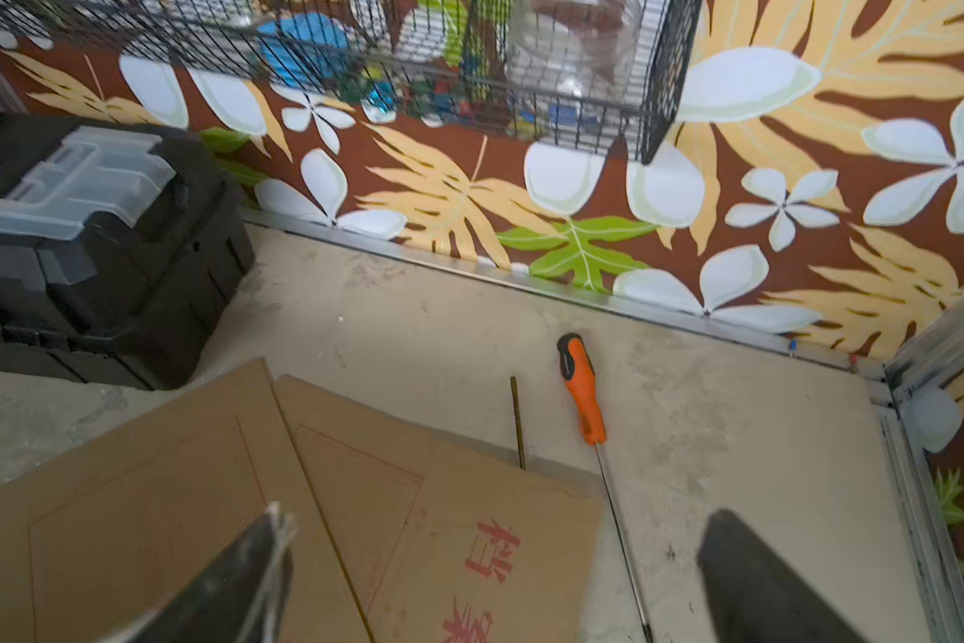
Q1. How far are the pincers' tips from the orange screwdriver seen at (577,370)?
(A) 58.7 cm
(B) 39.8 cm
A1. (B) 39.8 cm

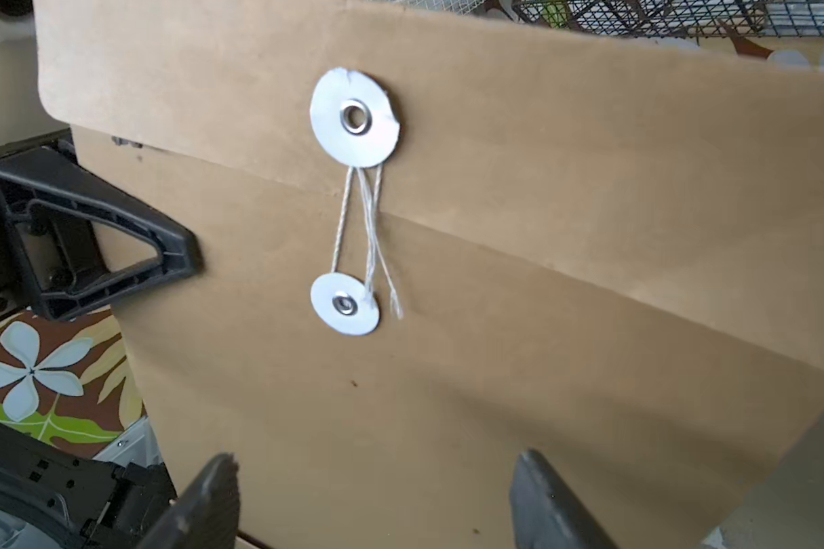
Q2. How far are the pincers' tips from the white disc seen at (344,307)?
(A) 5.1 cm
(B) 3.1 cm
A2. (A) 5.1 cm

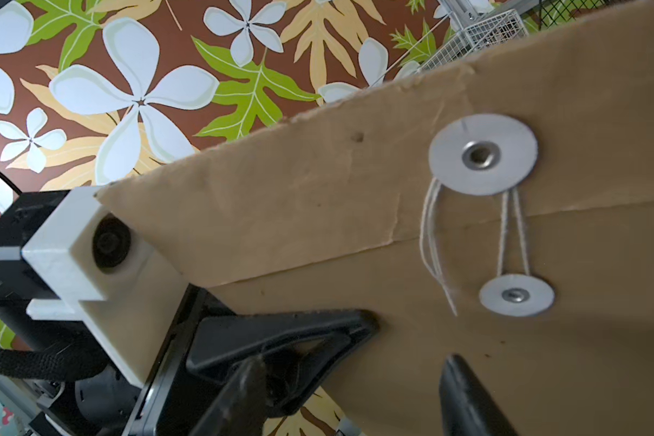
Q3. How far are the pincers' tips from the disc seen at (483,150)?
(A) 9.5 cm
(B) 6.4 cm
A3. (B) 6.4 cm

